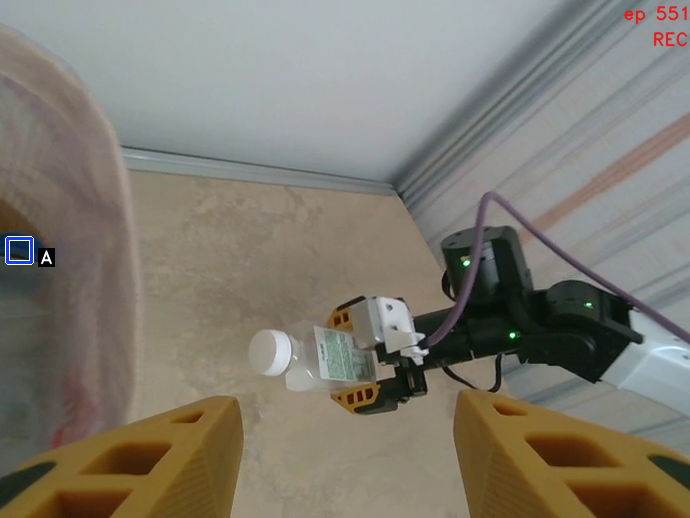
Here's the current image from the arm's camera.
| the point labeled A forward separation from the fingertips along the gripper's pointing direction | 13 cm |
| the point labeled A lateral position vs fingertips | 18 cm left |
